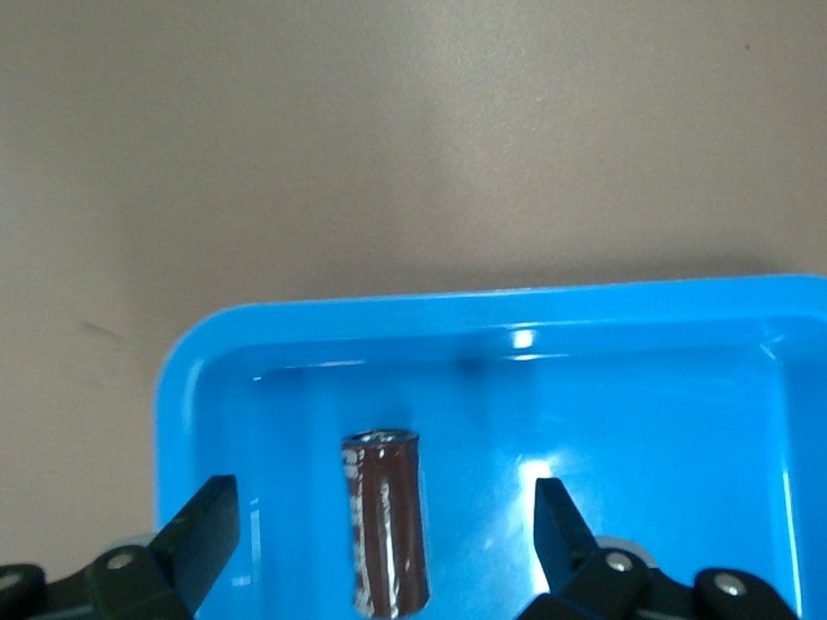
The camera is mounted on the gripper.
Prompt: sideways + vertical offset from gripper axis to the brown electrolytic capacitor at (x=384, y=521)
Response: 0.1 inches left / 0.5 inches down.

Prompt: How far must you still advance to be level with the brown electrolytic capacitor at (x=384, y=521)?
Response: 0.5 inches.

